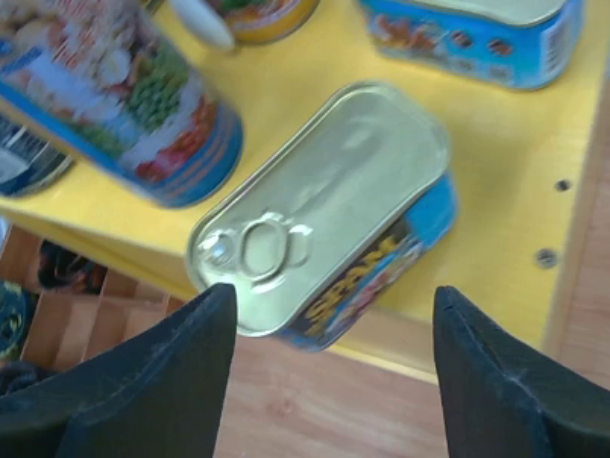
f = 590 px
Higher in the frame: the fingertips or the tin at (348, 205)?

the tin at (348, 205)

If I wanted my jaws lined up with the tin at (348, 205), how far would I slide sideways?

right 0.1 in

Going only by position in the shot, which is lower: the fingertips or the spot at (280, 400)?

the spot at (280, 400)

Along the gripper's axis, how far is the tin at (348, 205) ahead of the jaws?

~2.3 in

